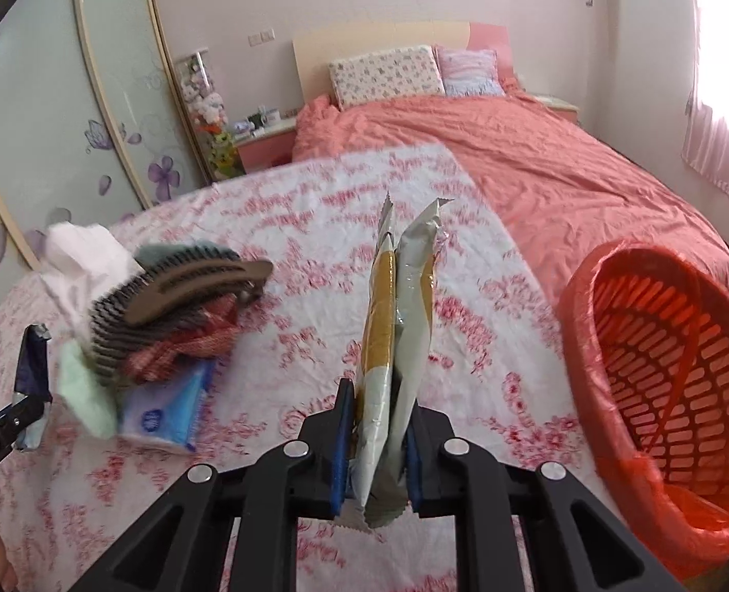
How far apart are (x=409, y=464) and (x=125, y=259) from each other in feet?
0.809

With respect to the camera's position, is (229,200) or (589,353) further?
(229,200)

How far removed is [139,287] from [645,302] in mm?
433

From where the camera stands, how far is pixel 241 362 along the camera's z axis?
0.183 meters

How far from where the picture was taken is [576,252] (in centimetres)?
54.6

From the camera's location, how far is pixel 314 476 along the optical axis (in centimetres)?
6.9

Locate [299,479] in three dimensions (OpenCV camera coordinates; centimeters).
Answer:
(-1.7, 4.5, 6.8)

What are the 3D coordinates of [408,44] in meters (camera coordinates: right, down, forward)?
(0.264, -1.634, 1.563)

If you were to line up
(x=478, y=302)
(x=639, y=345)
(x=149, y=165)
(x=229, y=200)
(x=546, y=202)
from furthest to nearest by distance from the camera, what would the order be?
(x=149, y=165), (x=546, y=202), (x=229, y=200), (x=639, y=345), (x=478, y=302)

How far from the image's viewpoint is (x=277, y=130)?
1.663m

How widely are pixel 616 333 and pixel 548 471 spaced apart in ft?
1.006

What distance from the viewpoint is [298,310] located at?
0.207 m

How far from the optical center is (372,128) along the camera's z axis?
4.244 feet

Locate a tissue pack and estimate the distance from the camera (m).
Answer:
(166, 411), 0.141 m

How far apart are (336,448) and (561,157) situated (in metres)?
1.250

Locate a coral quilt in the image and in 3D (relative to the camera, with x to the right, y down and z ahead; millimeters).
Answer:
(558, 164), at (664, -463, 880)

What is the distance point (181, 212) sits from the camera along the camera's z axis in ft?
1.214

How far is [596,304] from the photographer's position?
23.4 cm

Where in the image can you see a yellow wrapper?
(402, 344)

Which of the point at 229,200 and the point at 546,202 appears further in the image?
the point at 546,202
